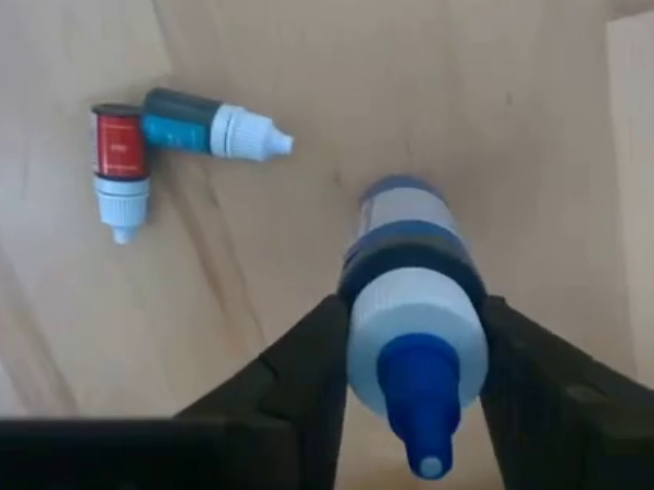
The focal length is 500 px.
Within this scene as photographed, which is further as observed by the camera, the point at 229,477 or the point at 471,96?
the point at 471,96

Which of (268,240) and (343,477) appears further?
(343,477)

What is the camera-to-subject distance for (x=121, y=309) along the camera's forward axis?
0.208 meters

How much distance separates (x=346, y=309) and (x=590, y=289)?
0.120m

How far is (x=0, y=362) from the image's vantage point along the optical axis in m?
0.226

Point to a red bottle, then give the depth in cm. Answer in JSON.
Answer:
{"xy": [118, 150], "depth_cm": 16.8}

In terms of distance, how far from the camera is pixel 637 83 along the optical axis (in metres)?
0.151

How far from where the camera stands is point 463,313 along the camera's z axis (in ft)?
0.285

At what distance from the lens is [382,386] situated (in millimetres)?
85

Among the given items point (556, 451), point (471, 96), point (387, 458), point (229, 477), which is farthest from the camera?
point (387, 458)

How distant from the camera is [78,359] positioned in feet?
0.720

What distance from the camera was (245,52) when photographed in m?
0.168

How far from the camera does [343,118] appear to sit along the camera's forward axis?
6.69 inches

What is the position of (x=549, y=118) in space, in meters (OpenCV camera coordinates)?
(0.074, -0.042, 0.159)

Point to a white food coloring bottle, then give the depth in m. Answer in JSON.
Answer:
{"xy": [405, 298], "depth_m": 0.089}

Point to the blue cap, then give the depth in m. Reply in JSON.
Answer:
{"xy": [422, 383], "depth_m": 0.080}

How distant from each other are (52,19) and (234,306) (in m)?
0.118

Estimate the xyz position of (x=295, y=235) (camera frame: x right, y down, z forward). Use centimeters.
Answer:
(-1.1, -0.3, 18.6)

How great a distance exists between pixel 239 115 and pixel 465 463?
6.52 inches

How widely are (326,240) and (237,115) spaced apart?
54 mm
